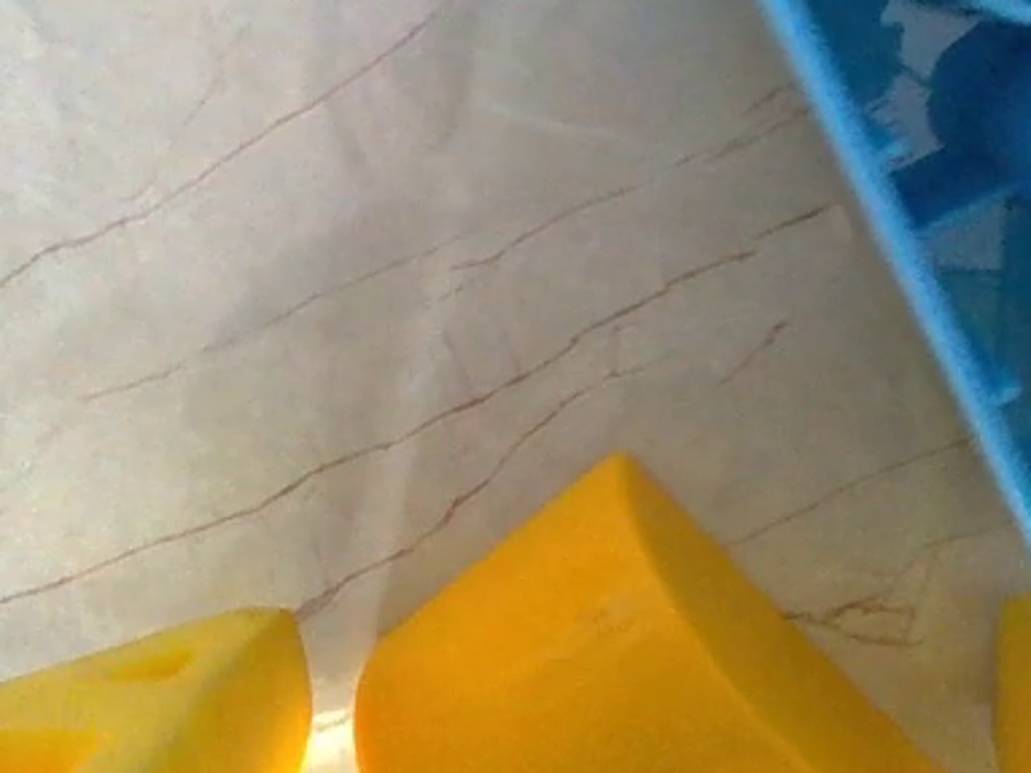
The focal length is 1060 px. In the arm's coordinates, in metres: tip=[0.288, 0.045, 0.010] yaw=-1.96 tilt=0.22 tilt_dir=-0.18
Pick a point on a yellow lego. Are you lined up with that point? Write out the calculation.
Yellow lego: pixel (555, 677)
Going straight down, the gripper lands at: (639, 661)
Offset right in the picture ≈ -0.006 m
Offset up in the picture ≈ 0.007 m
Picture right, in the arm's axes = (cos(yaw), sin(yaw)) = (cos(-1.96), sin(-1.96)) = (-0.379, -0.925)
Picture up, in the arm's axes = (-sin(yaw), cos(yaw)) = (0.925, -0.379)
Move = offset right × picture right + offset up × picture up = -0.006 × (-0.379, -0.925) + 0.007 × (0.925, -0.379) = (0.009, 0.003) m
New position = tip + move = (0.288, 0.045) + (0.009, 0.003) = (0.297, 0.048) m
Distance to move = √(0.009² + 0.003²) = 0.009 m
Lined up (within 0.02 m)? 0.009 < 0.02, so yes
